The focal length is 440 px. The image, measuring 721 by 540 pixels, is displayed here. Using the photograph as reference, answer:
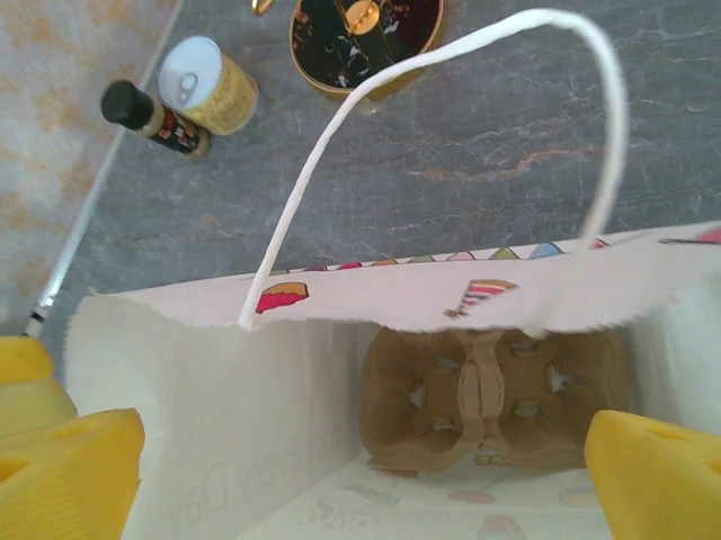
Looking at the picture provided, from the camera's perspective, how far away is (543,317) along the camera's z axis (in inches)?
4.62

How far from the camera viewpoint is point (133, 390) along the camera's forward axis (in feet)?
0.55

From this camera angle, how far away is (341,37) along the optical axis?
0.42 meters

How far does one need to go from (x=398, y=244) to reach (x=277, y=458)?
209mm

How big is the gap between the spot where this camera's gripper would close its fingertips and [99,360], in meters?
0.12

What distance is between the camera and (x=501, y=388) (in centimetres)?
28.2

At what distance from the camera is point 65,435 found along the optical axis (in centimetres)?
7.7

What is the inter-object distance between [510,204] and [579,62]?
13.3cm

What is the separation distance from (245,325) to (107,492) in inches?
2.67

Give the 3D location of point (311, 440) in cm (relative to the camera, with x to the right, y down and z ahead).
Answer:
(-3.5, 11.3, 28.5)

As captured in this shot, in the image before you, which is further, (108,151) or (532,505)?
(108,151)

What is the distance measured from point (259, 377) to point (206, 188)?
0.30m

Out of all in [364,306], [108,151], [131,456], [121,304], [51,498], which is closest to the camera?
[51,498]

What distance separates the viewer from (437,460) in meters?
0.28

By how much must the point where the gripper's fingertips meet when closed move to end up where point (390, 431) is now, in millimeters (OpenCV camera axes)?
(19, 91, 242)

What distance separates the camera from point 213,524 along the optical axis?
19.9cm

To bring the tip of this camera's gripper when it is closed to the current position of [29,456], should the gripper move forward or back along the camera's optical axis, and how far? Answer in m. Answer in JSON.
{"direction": "back", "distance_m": 0.024}

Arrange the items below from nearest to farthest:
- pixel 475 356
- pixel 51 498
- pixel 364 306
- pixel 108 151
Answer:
pixel 51 498 → pixel 364 306 → pixel 475 356 → pixel 108 151

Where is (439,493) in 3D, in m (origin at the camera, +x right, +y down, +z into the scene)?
(0.046, 0.140, 0.271)

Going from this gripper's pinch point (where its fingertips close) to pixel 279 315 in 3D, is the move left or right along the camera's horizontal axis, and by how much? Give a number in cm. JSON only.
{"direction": "left", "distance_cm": 2.9}

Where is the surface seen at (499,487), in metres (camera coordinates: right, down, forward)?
(0.084, 0.138, 0.272)

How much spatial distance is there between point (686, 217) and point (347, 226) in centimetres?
27.0

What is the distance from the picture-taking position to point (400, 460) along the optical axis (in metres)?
0.31

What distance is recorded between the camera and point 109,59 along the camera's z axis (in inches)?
21.78

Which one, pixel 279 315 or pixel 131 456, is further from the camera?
pixel 279 315

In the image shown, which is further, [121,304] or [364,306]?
[121,304]

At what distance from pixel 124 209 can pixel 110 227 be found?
1.07 inches
